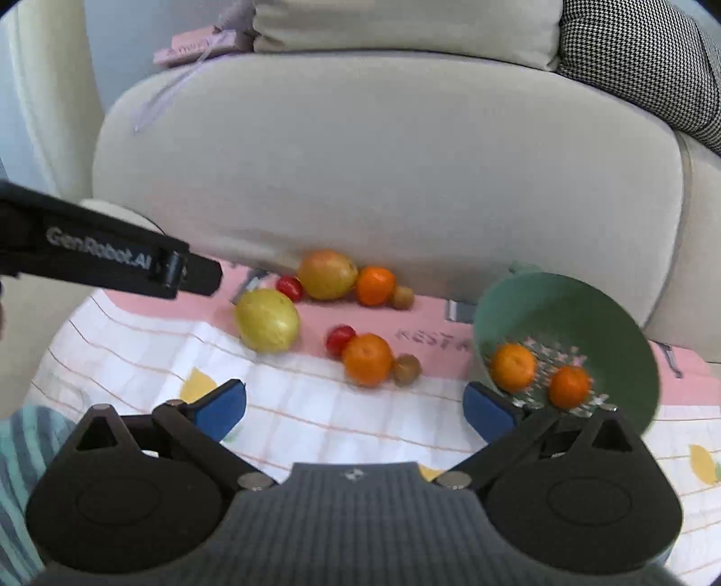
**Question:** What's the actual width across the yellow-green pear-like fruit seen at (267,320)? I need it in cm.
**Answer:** about 5.8 cm

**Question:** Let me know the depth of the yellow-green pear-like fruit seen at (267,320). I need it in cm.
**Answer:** about 28.7 cm

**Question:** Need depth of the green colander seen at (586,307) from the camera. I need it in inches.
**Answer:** about 11.0 in

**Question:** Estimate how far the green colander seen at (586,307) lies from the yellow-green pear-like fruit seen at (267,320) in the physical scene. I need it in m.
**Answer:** about 0.303 m

